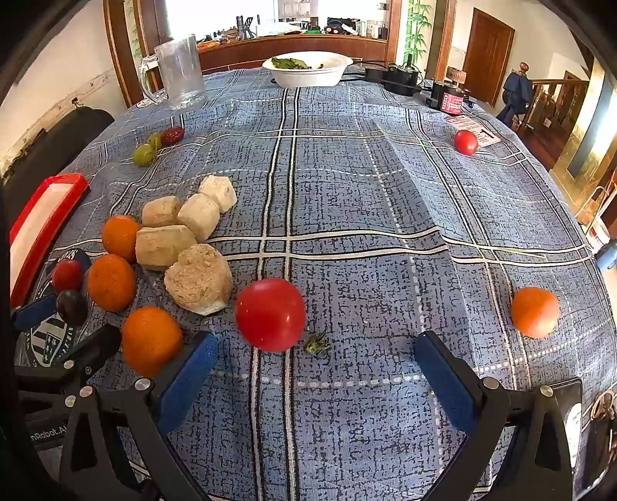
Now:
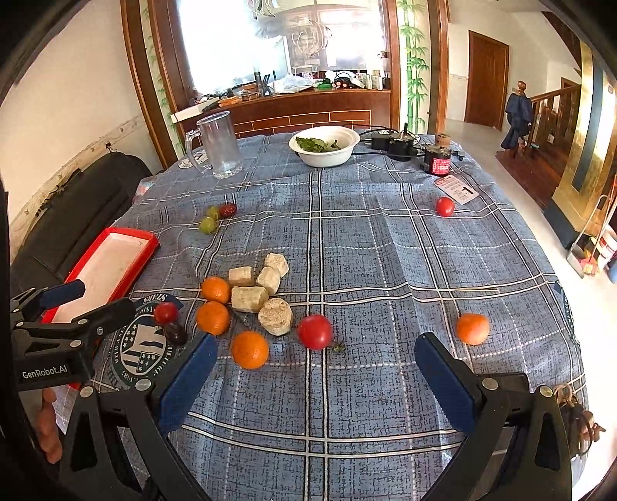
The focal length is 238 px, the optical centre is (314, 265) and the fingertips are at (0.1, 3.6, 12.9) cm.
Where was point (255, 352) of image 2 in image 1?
[154, 345]
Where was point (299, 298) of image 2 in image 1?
[248, 246]
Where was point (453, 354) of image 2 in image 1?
[507, 352]
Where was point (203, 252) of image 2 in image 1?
[127, 187]
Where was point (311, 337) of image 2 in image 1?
[261, 322]
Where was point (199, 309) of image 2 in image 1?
[92, 267]
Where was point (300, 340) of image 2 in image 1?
[239, 327]
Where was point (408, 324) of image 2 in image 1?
[445, 301]
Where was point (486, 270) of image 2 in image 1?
[527, 228]
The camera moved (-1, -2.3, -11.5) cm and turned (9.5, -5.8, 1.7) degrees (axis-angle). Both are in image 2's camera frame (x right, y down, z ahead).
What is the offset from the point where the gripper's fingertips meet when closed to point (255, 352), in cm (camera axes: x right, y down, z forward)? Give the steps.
Same point in image 1: (154, 345)
Lens distortion: too large to triangulate
Depth by eye ≈ 19.5 cm
Right of the camera ≈ -5.2 cm
Down from the camera ≈ 7.7 cm
Offset = (right, down, depth) - fingertips = (-5.2, 7.7, 19.5) - (0.1, 3.6, 12.9) = (-5.3, 4.1, 6.6) cm
Between the fingers? no
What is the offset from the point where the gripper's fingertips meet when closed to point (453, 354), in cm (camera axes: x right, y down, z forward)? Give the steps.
Same point in image 1: (507, 352)
Lens distortion: too large to triangulate
Depth by eye ≈ 19.3 cm
Right of the camera ≈ 13.7 cm
Down from the camera ≈ 8.8 cm
Offset = (right, down, depth) - fingertips = (13.7, 8.8, 19.3) - (0.1, 3.6, 12.9) = (13.6, 5.2, 6.4) cm
Between the fingers? no
